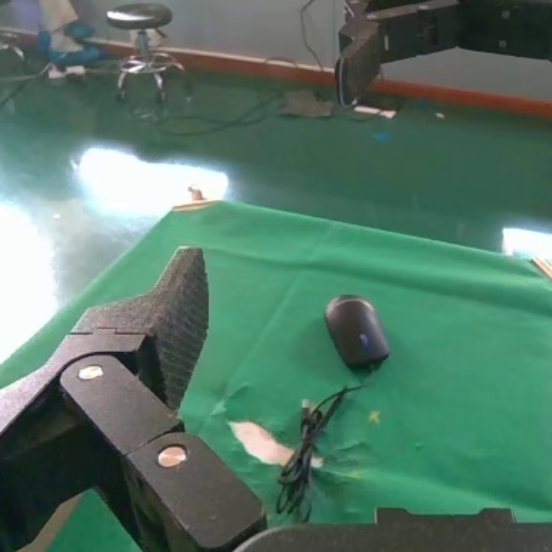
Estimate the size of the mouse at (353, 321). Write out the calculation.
Physical size ≈ 8.9 cm
Opposite edges: (344, 295), (369, 367)
Size in pixels = √((369 − 344)² + (367 − 295)²) = 76 px
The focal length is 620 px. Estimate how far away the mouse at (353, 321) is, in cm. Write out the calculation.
Distance = focal length × physical size ÷ size in pixels = 620 × 8.9 ÷ 76 = 72.6 cm
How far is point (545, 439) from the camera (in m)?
0.630
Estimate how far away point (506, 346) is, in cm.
73.9
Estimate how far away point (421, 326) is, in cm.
76.1
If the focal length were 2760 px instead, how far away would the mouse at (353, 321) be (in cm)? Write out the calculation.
Distance = focal length × physical size ÷ size in pixels = 2760 × 8.9 ÷ 76 = 323.2 cm
